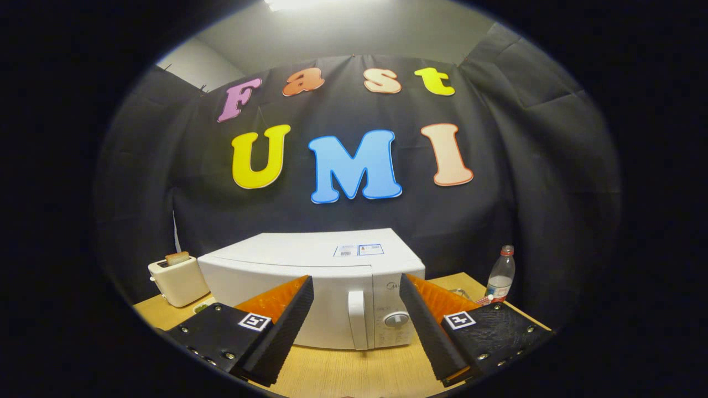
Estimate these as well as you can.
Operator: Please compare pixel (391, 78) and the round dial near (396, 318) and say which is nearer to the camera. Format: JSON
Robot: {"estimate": "round dial near (396, 318)"}
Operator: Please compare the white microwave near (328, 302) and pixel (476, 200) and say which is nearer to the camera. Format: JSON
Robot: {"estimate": "white microwave near (328, 302)"}
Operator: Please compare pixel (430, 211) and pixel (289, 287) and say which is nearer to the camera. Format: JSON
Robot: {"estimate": "pixel (289, 287)"}
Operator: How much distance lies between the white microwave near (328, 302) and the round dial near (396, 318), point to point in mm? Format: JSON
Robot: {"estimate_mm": 103}
